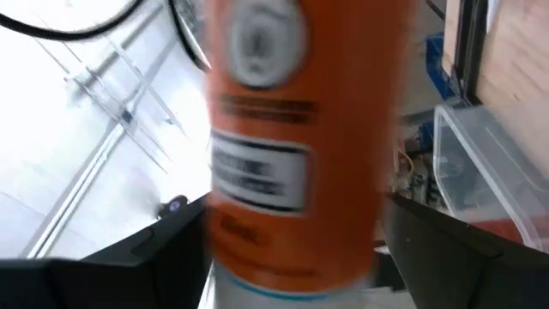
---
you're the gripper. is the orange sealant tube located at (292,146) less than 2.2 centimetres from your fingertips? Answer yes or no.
No.

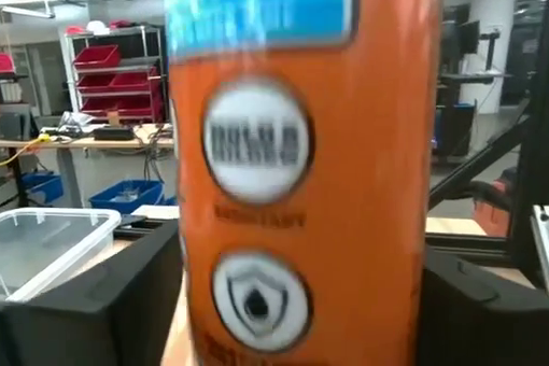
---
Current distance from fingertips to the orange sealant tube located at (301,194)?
About 5.2 centimetres.

